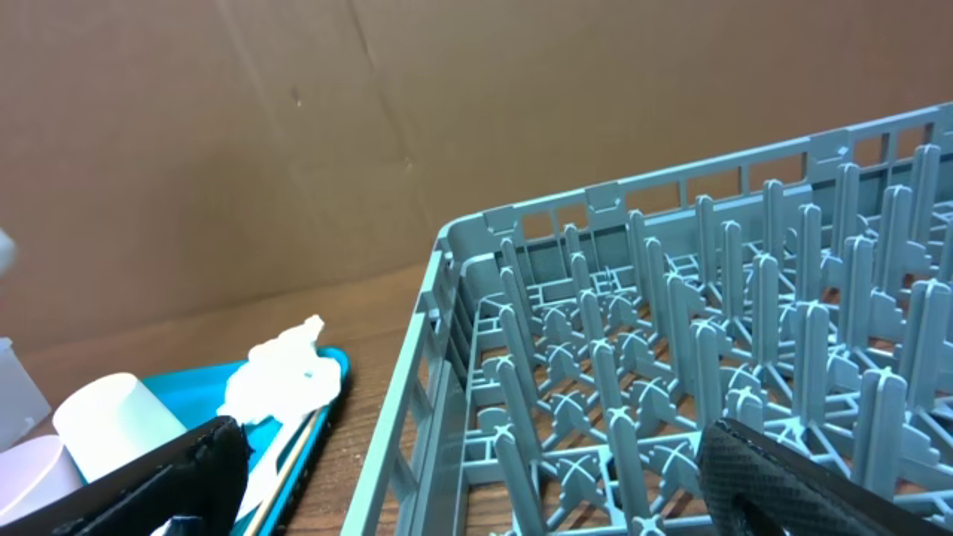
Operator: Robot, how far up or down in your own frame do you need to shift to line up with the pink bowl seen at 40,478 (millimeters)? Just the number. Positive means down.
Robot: +216
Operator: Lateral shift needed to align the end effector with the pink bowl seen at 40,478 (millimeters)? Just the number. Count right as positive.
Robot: -317
